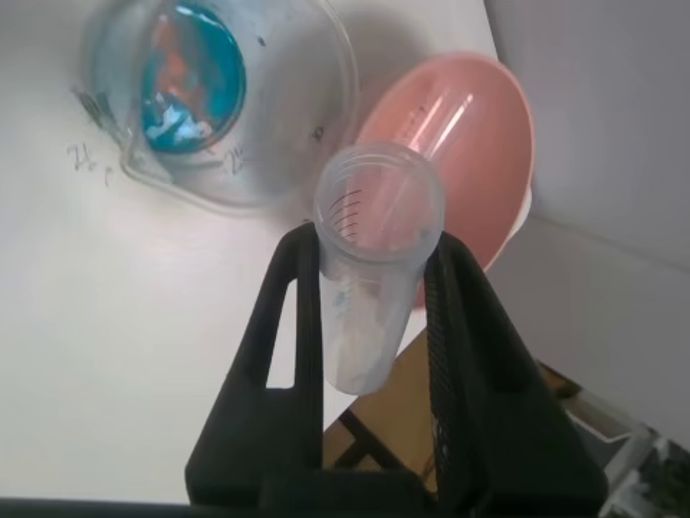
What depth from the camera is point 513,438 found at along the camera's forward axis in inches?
2.83

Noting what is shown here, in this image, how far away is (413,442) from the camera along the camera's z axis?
1.844 metres

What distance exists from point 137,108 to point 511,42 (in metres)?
0.262

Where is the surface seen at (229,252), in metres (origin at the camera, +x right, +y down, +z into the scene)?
(-0.071, -0.004, 0.286)

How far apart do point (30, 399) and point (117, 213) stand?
11.4 cm

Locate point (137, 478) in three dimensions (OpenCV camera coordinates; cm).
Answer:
(-14.0, 14.8, 30.8)

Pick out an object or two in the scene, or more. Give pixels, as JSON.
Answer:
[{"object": "emptied test tube", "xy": [371, 259]}]

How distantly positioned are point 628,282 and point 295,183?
0.329 meters

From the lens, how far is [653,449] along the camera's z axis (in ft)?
7.380

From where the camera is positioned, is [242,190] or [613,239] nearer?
[242,190]

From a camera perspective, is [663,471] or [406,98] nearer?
[406,98]

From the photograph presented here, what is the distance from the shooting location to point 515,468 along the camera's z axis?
0.221ft

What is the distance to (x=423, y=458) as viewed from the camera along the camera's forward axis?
192.9cm

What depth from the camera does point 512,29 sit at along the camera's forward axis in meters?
0.330

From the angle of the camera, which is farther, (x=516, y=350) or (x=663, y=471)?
(x=663, y=471)

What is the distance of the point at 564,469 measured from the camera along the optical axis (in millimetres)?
67

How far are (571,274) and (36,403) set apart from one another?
0.480 m

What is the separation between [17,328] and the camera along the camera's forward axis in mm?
232
